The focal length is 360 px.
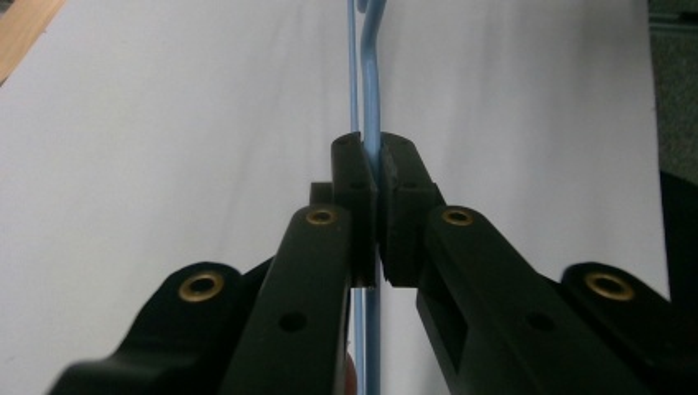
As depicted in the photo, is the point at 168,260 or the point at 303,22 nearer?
the point at 168,260

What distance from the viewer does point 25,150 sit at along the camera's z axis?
0.906 ft

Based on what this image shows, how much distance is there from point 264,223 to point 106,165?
135 mm

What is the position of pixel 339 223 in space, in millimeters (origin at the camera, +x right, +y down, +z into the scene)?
(-2, 6, 79)

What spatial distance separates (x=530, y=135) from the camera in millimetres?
231

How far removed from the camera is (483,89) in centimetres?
24.8

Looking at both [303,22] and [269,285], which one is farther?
[303,22]

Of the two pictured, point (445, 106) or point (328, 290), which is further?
point (445, 106)

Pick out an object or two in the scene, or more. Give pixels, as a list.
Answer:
- hanger (367, 74)

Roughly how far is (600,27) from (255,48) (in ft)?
0.85

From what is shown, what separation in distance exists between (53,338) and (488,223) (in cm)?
26.2

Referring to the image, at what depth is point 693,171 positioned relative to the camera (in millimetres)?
833

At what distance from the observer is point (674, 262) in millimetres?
228

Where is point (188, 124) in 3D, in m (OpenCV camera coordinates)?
(-0.121, -0.055, 0.268)

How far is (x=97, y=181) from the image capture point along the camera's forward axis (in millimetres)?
257

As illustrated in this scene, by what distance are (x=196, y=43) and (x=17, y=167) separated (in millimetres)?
167

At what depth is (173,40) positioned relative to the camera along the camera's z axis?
0.31 meters

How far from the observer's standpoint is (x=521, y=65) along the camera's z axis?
0.25m
